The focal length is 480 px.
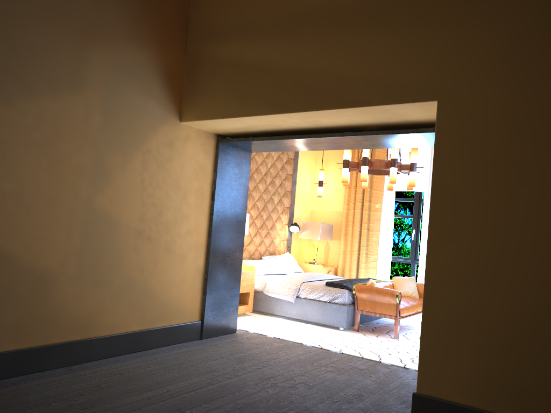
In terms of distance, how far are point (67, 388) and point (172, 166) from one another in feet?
7.17

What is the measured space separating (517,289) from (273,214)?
539 centimetres

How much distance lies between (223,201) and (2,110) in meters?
2.41

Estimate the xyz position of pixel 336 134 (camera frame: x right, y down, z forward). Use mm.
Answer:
(556, -750, 4342)

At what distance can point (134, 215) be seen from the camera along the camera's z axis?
14.1ft

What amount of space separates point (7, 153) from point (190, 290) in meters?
2.23

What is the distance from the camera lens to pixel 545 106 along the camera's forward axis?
2929 millimetres

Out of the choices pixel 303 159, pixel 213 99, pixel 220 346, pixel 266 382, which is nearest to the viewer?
pixel 266 382

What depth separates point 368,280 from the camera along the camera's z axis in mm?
6975

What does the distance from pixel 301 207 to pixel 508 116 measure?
6.08 meters

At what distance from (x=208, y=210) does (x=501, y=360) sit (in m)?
3.15

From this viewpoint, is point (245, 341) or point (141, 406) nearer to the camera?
point (141, 406)

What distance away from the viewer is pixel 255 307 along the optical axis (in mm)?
6869

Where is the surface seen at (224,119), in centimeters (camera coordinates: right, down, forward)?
(-48, -90, 441)

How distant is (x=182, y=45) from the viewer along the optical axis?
467 centimetres

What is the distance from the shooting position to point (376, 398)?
12.0 ft

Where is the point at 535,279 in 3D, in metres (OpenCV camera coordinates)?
(1.58, 0.38, 2.89)

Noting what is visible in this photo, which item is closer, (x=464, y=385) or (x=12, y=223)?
(x=464, y=385)

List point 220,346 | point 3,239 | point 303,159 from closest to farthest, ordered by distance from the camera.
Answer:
point 3,239 < point 220,346 < point 303,159

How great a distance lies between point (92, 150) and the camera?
390 cm

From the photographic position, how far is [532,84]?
2979mm

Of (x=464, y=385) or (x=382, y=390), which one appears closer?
(x=464, y=385)

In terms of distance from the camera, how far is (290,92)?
3.99 meters
